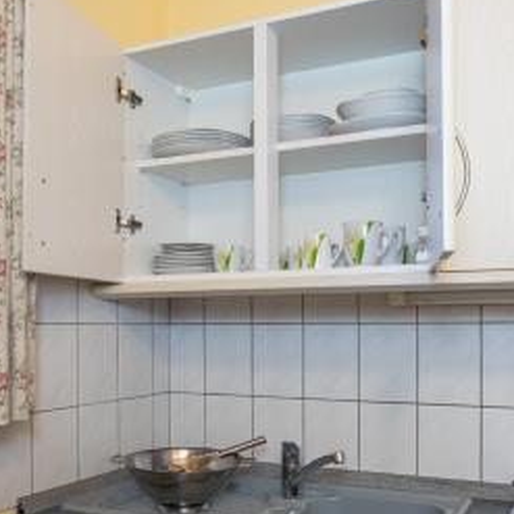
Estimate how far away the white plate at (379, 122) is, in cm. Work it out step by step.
Opposite edges: (334, 126), (425, 116)
Actual size ≈ 20.1 cm
Size in the image = sqrt((425 - 334)^2 + (126 - 116)^2) = 92 px
Focal length ≈ 670 px
Depth = focal length * actual size / size in the image = 670 * 20.1 / 92 = 146.4 cm
